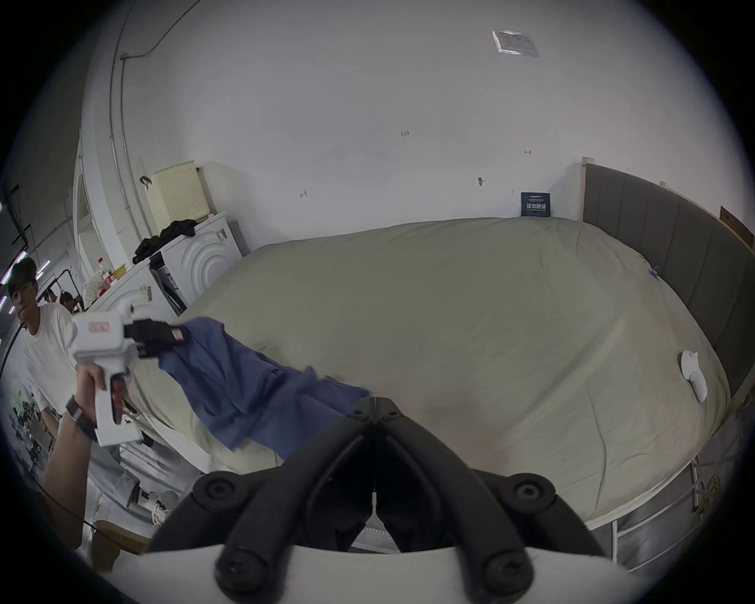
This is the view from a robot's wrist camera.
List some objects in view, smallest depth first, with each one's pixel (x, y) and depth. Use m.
dark blue box: [533, 204]; 0.920 m
white washing machine: [192, 265]; 1.004 m

